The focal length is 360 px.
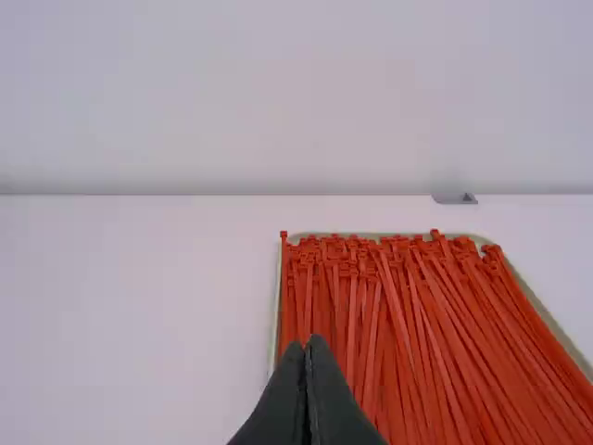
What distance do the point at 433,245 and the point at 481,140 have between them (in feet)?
0.765

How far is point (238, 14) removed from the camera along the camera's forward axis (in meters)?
0.457

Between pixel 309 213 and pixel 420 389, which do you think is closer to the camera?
pixel 420 389

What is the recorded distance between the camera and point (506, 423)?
255mm

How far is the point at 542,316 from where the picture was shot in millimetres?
348

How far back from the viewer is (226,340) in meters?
0.325

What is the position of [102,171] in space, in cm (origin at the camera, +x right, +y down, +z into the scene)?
(-31.4, -8.5, 55.8)

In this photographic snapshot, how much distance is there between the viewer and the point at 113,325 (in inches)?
13.23

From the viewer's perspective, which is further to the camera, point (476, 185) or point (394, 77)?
point (476, 185)

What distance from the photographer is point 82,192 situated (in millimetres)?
576

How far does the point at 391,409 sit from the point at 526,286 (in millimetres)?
214

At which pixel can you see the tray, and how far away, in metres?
(276,306), 0.349 metres

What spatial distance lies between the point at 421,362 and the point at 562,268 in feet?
0.822

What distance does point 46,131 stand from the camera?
52.3cm

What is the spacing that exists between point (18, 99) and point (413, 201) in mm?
586

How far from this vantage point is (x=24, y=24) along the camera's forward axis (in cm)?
45.4

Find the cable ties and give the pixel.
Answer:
(427, 316)

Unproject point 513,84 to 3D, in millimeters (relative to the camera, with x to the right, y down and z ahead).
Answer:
(300, -202, 514)

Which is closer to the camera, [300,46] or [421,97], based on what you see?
[300,46]
